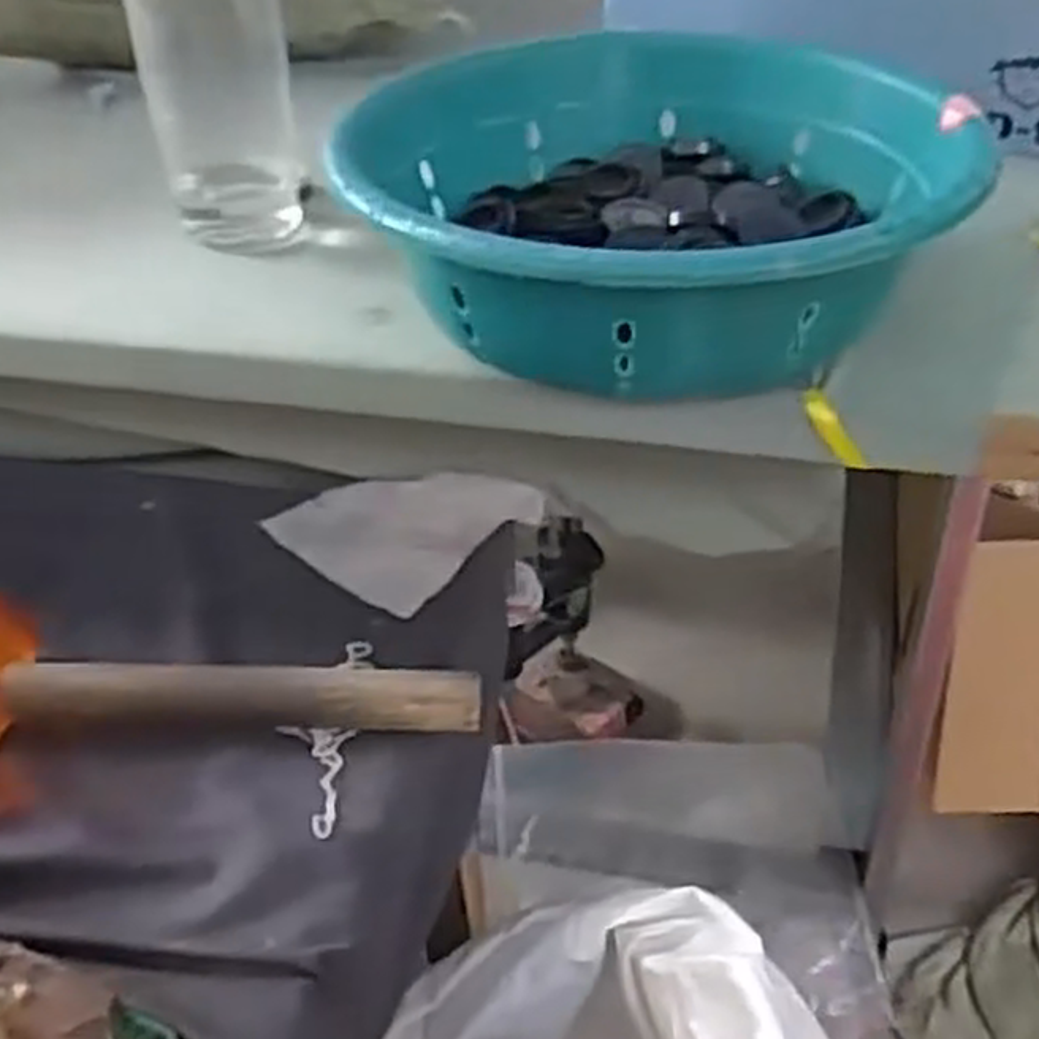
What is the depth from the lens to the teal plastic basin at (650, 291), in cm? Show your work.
Edges: (328, 164), (1002, 164)
Real span across the view ~ 28.7 cm
Apparent span = 1002 - 328 = 674 px
Focal length ~ 1200 px
Distance = focal length * real span / apparent span = 1200 * 28.7 / 674 = 51.1 cm
